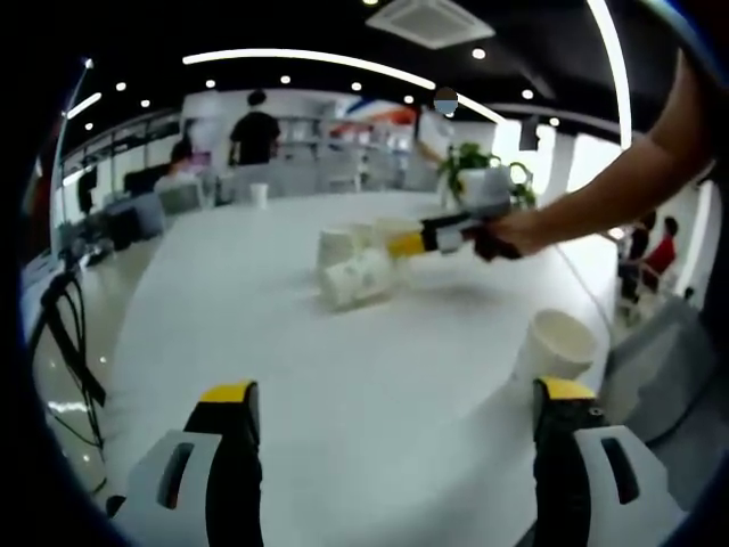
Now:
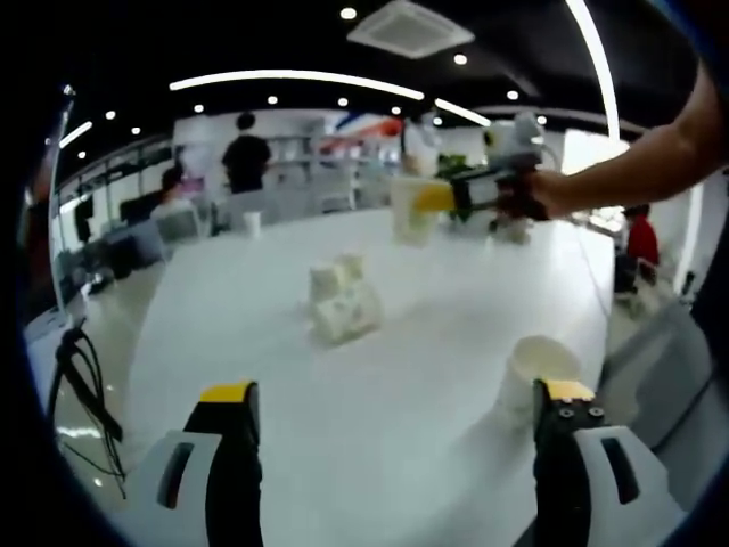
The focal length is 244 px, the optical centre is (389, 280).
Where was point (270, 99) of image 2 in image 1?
[283, 79]
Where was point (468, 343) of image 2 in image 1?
[479, 320]
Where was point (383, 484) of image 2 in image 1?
[391, 461]
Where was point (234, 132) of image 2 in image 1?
[244, 109]
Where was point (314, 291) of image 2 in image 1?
[323, 256]
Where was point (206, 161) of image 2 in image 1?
[214, 136]
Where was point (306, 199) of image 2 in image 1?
[313, 179]
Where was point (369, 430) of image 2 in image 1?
[377, 400]
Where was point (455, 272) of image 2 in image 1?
[463, 254]
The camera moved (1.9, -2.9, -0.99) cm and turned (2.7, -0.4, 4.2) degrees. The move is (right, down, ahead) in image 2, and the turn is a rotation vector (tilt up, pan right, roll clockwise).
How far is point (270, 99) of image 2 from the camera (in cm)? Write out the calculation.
Match in image 1: (283, 79)
Lens distortion: too large to triangulate
Depth by eye ≈ 343.9 cm
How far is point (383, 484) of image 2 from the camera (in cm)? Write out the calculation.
Match in image 1: (391, 461)
Lens distortion: too large to triangulate
Depth by eye ≈ 15.6 cm
